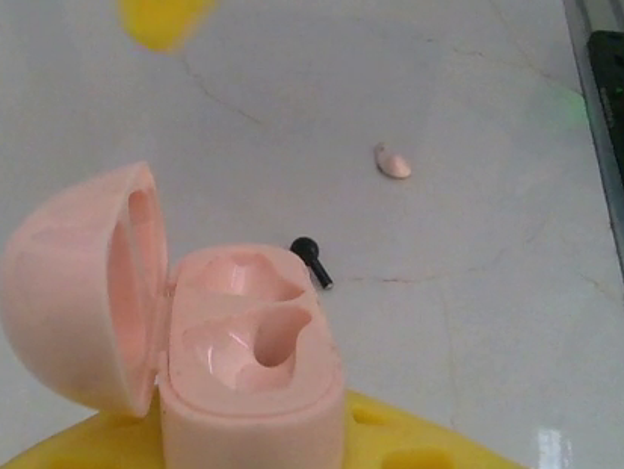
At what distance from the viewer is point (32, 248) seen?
62 millimetres

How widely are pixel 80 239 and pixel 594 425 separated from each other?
0.277m

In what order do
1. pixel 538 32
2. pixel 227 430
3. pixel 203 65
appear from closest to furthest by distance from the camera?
pixel 227 430 < pixel 203 65 < pixel 538 32

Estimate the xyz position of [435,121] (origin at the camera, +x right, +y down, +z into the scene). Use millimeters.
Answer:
(84, -78, 417)

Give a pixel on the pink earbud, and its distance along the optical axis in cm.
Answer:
(393,161), 38.1 cm

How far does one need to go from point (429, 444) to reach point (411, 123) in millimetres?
361

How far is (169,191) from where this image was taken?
0.359 metres

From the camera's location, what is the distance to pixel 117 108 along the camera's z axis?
1.349 ft

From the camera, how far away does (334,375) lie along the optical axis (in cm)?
6.5

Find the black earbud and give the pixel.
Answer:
[312,260]

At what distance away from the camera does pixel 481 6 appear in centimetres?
52.6

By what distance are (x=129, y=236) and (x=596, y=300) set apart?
30.5cm

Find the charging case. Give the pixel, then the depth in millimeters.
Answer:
(248,395), 61 millimeters

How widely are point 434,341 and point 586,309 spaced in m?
0.084

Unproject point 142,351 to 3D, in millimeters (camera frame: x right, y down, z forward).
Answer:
(-21, 14, 72)

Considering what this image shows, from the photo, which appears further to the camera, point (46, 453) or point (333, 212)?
point (333, 212)

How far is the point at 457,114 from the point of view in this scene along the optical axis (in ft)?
1.390

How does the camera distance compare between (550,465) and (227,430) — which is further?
(550,465)

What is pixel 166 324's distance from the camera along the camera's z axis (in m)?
0.078

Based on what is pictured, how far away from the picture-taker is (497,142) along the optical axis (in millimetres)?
406
